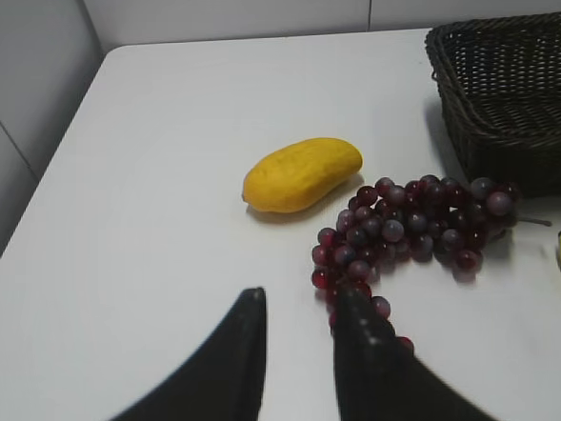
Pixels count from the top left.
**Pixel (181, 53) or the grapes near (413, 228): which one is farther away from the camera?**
Pixel (181, 53) sits farther back.

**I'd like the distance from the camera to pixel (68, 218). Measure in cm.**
Roughly 45.3 cm.

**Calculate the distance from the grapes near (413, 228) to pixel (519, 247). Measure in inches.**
roughly 4.0 in

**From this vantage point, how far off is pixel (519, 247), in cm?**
About 40.6 cm.

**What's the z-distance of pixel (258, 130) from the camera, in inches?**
Its depth is about 21.1 in.

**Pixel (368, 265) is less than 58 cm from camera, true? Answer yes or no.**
yes

